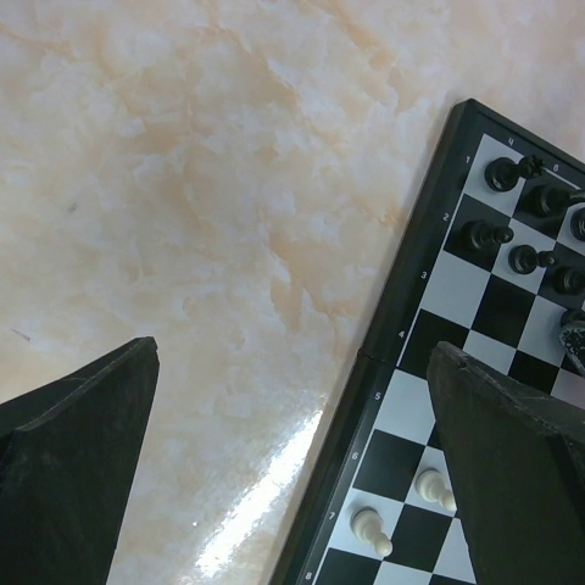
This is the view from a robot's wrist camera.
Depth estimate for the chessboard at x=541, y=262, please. 236 mm
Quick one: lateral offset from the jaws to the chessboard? right: 125 mm
